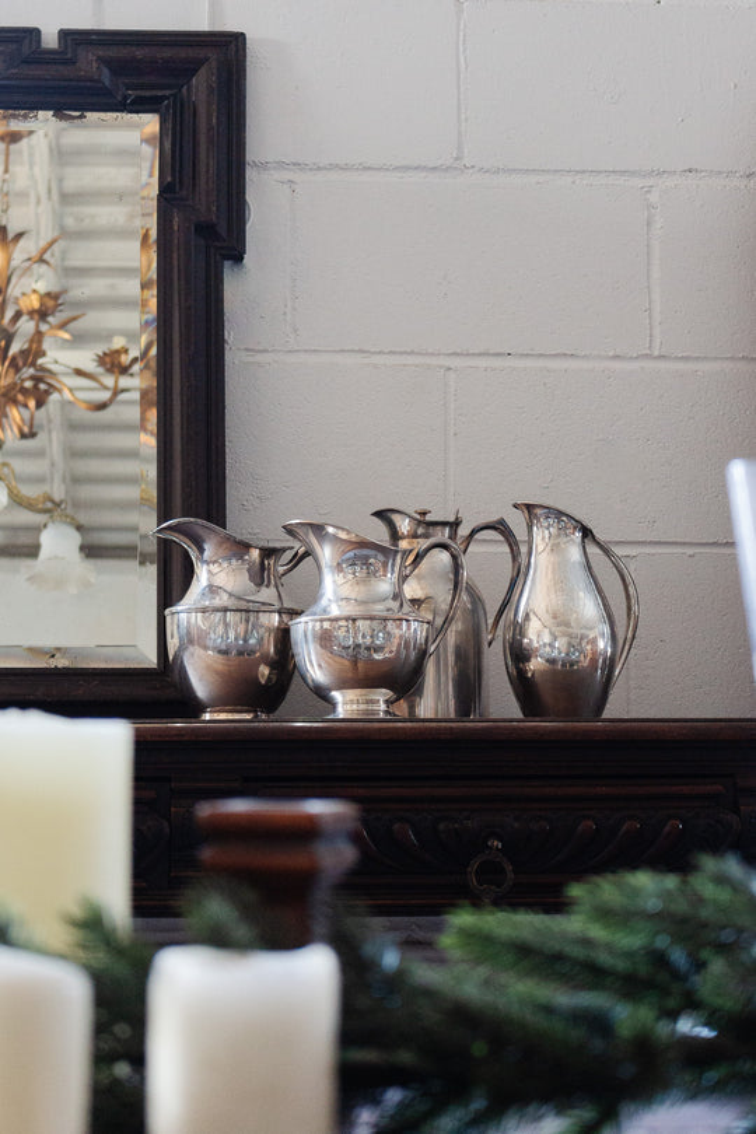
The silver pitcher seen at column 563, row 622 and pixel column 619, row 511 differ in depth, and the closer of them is the silver pitcher seen at column 563, row 622.
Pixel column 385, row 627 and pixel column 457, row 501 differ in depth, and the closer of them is pixel column 385, row 627.
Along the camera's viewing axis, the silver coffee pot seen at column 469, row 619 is 2.36 m out.
